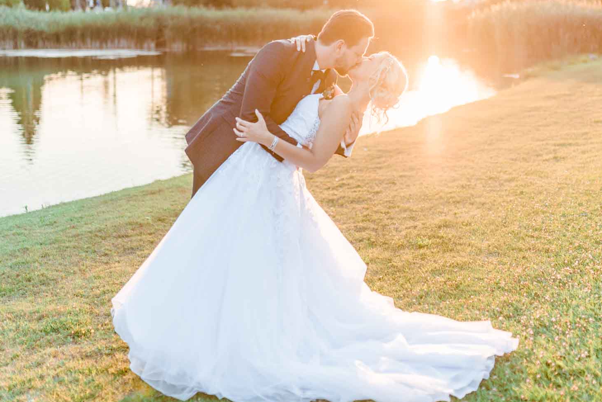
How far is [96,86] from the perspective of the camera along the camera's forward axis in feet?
78.8

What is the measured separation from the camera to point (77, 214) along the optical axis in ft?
26.2

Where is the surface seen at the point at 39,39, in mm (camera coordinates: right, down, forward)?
(-16232, -10020, 40028)

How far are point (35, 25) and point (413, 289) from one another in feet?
131

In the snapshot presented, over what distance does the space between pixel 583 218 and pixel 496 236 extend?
89 cm

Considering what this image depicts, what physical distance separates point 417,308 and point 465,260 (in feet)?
3.60

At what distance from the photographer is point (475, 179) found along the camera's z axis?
28.3 feet

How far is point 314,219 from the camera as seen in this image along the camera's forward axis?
4.05 metres

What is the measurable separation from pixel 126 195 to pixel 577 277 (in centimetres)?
605

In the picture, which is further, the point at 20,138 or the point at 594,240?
the point at 20,138

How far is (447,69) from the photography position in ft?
102

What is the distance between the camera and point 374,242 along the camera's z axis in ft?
21.3

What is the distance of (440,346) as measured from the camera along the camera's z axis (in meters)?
3.79

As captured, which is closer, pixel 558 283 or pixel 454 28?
pixel 558 283

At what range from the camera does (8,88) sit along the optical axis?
23013 millimetres

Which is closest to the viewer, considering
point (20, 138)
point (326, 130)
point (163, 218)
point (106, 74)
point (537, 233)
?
point (326, 130)

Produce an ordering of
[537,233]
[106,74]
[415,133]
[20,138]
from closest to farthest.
1. [537,233]
2. [415,133]
3. [20,138]
4. [106,74]

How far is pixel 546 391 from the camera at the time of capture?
3.54 meters

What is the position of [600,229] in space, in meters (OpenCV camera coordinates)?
(2.69, 0.25, 6.04)

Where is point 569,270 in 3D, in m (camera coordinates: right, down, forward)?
(2.08, 0.54, 5.21)

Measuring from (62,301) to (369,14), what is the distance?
4174 cm

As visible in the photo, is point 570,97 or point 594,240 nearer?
point 594,240

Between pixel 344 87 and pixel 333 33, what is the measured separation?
75.2ft
